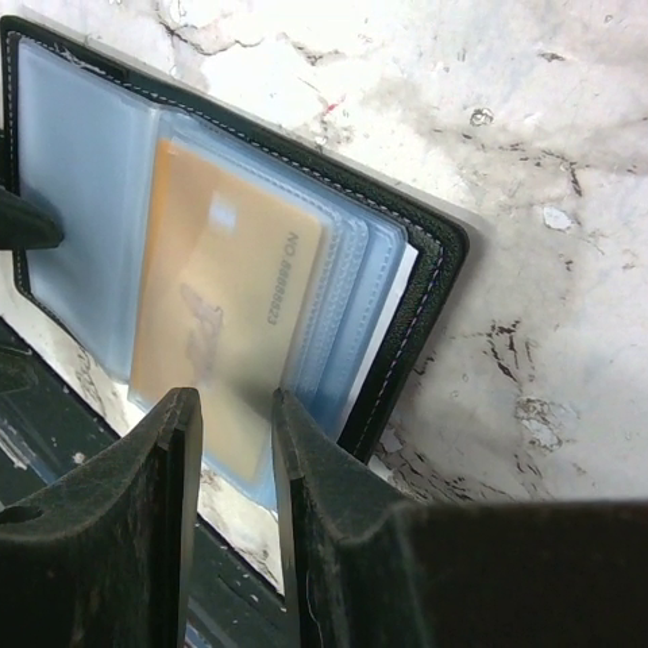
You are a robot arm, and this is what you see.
- How much further along its pointing direction must the tool tip go to reach the level of the gold card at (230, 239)? Measure in inches. No need to be exact.
- 1 in.
